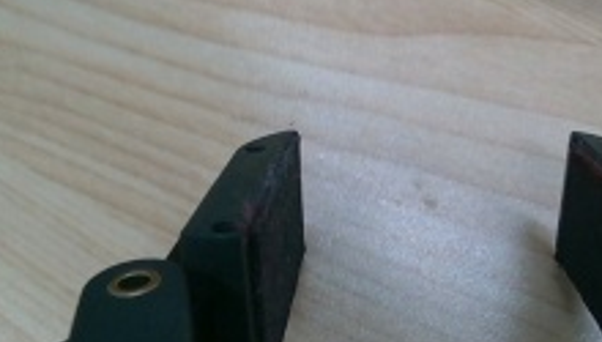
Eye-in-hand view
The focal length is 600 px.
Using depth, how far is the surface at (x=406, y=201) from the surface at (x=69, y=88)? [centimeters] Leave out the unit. 7.7
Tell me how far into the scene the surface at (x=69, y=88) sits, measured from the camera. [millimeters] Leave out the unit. 137
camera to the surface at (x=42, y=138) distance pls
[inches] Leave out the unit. 5.2
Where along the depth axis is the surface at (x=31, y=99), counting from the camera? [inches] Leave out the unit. 5.4
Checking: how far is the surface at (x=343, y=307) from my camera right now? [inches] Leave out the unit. 4.2
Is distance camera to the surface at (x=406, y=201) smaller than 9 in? Yes
